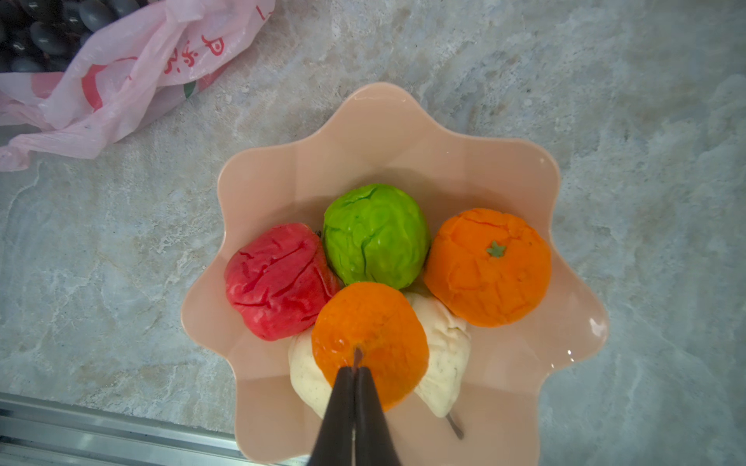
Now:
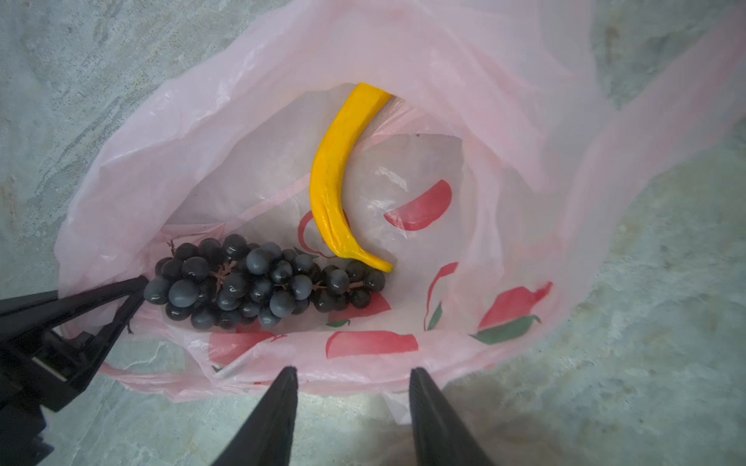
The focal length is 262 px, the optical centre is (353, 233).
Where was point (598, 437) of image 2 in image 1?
[487, 123]
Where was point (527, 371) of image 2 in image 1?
[407, 74]
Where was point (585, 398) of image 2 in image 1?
[470, 86]
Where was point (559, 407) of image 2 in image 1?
[445, 104]
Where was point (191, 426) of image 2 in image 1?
[93, 235]
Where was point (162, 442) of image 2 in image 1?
[72, 260]
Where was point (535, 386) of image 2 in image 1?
[418, 89]
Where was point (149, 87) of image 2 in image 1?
out of view
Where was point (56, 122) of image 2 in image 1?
out of view
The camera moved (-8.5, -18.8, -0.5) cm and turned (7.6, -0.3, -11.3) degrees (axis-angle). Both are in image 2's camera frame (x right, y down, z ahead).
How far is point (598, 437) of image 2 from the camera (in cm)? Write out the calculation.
Match in image 1: (487, 123)
Lens distortion: small, but non-square pixels can throw off triangulation
Estimated depth: about 21.5 cm
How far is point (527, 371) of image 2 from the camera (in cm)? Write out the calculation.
Match in image 1: (407, 74)
Lens distortion: small, but non-square pixels can throw off triangulation
Estimated depth: about 22.3 cm
